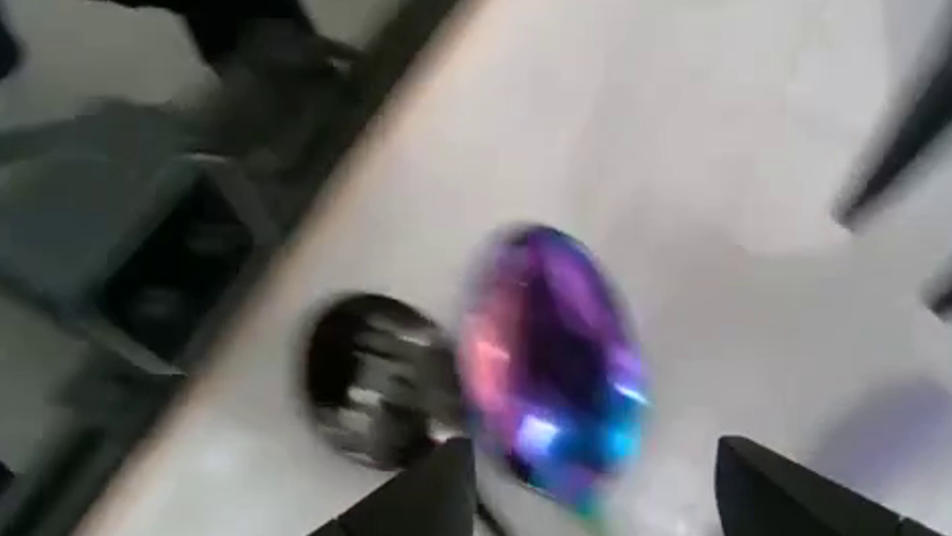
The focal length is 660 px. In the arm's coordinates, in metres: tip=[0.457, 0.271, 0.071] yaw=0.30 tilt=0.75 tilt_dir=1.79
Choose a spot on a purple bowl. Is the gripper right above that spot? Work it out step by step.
Purple bowl: pixel (554, 371)
Where the gripper would land: (586, 482)
Offset right in the image ≈ -0.007 m
Offset up in the image ≈ 0.019 m
Image right, in the arm's axes = (cos(yaw), sin(yaw)) = (cos(0.30), sin(0.30)) = (0.955, 0.296)
Image up, in the arm's axes = (-sin(yaw), cos(yaw)) = (-0.296, 0.955)
Move = offset right × image right + offset up × image up = -0.007 × (0.955, 0.296) + 0.019 × (-0.296, 0.955) = (-0.012, 0.016) m
Goal = tip + move = (0.457, 0.271) + (-0.012, 0.016) = (0.445, 0.287) m
Distance to move = √((-0.012)² + 0.016²) = 0.02000 m
Lined up (within 0.02 m)? 0.02000 ≥ 0.02, so no
